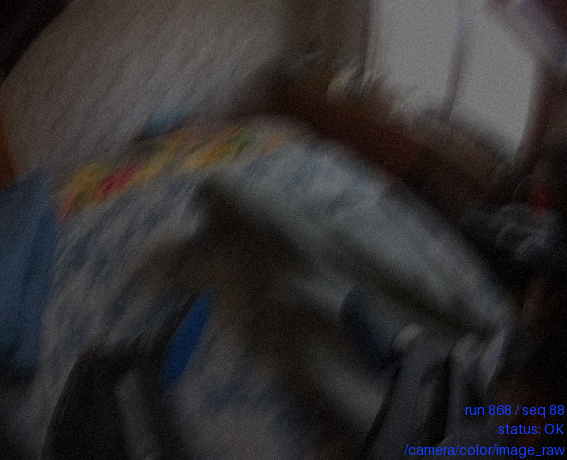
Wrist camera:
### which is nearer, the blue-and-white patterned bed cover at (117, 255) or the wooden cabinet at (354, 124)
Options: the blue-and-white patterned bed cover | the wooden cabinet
the blue-and-white patterned bed cover

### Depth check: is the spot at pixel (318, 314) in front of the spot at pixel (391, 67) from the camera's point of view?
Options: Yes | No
Yes

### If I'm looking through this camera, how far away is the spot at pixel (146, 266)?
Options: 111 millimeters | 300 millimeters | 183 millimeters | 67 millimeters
183 millimeters

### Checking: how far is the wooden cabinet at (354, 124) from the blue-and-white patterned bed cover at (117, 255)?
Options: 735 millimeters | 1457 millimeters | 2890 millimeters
1457 millimeters

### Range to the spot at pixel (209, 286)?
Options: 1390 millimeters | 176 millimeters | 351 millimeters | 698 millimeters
176 millimeters

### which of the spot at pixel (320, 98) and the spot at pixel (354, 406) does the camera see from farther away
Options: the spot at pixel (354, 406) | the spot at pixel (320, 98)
the spot at pixel (320, 98)

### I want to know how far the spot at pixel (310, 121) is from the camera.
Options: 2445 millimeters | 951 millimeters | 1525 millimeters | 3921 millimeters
1525 millimeters

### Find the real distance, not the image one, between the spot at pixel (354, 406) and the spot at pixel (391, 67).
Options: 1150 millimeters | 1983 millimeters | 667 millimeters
1983 millimeters

